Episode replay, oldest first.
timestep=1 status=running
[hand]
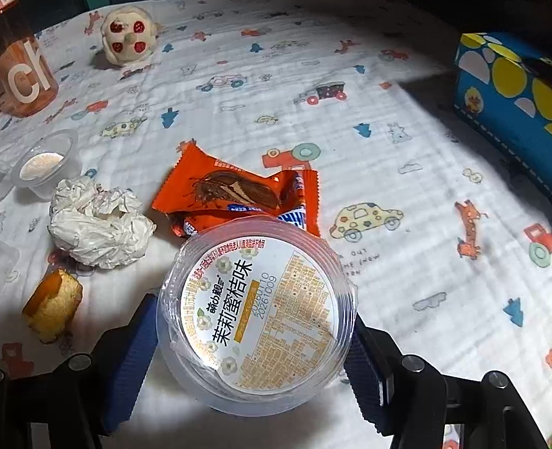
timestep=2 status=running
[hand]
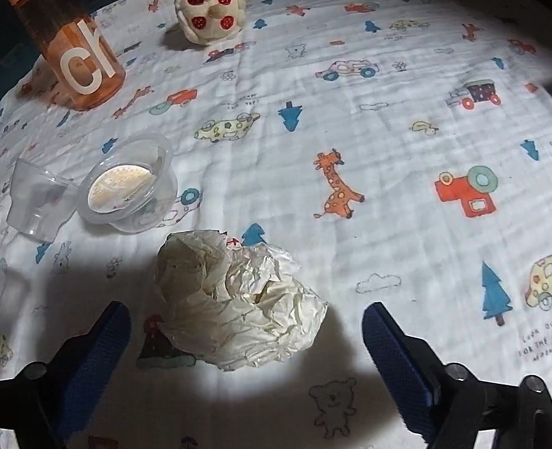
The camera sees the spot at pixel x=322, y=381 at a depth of 123 mm.
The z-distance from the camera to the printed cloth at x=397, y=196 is 165 mm.
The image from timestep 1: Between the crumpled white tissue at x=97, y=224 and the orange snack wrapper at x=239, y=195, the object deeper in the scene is the orange snack wrapper.
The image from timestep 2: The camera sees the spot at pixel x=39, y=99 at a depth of 389 mm.
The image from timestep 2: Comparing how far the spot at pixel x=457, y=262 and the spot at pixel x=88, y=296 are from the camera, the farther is the spot at pixel x=88, y=296.
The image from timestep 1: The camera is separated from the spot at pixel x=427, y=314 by 155 mm.
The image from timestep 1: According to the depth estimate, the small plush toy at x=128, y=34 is 316 mm from the camera.
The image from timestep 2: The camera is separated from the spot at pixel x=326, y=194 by 175 mm.
